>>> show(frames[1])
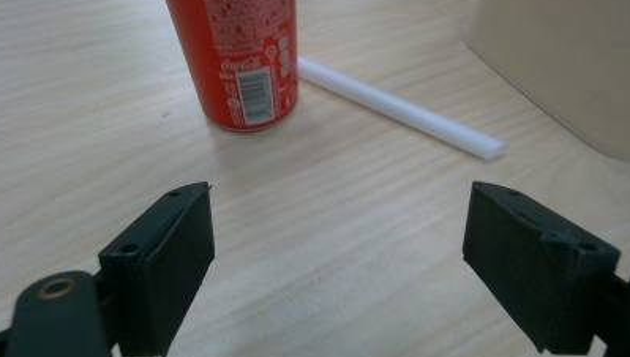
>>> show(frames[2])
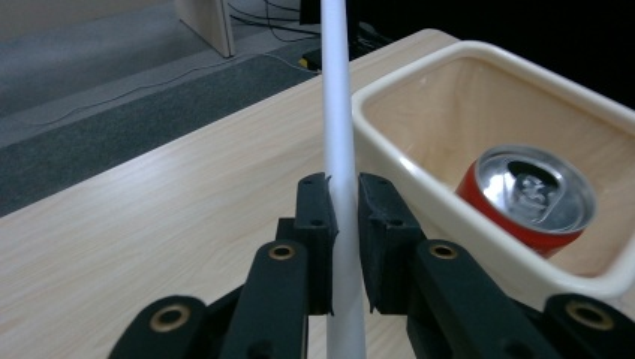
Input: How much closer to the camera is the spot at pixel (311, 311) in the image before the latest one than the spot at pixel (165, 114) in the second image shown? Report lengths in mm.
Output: 1208
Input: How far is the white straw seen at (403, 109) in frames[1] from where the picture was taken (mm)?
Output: 192
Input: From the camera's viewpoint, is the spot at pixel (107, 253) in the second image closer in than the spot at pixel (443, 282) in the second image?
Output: no
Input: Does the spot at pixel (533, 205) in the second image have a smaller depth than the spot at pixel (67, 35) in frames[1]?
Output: yes
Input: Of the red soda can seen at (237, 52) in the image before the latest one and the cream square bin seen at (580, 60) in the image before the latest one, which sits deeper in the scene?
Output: cream square bin
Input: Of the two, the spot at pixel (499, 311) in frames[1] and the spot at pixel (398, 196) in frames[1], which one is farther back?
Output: spot at pixel (398, 196) in frames[1]
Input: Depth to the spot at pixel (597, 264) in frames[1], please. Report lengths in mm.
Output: 62
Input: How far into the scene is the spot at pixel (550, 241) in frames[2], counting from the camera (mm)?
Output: 142
